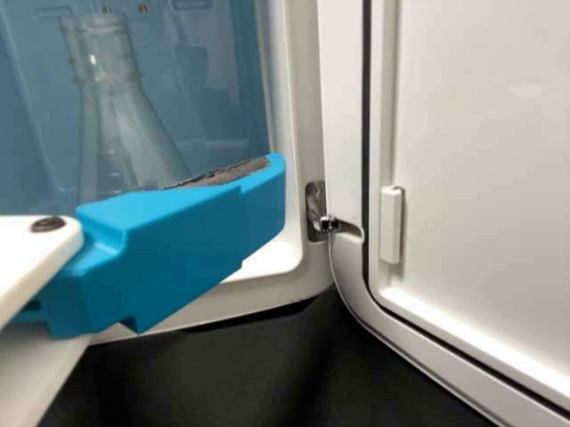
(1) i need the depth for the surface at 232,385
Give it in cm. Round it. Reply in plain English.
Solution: The camera is 18 cm from the surface at 232,385.
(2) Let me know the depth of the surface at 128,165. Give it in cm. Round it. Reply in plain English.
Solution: The depth is 23 cm.
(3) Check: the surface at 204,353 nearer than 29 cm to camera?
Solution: yes
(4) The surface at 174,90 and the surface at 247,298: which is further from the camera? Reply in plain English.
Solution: The surface at 174,90, by depth.
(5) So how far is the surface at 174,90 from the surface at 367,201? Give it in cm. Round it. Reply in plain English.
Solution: Around 26 cm.
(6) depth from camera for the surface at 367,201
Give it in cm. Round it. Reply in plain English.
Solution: Depth: 17 cm.
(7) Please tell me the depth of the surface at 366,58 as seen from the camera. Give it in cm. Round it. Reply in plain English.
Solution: It's 15 cm away.
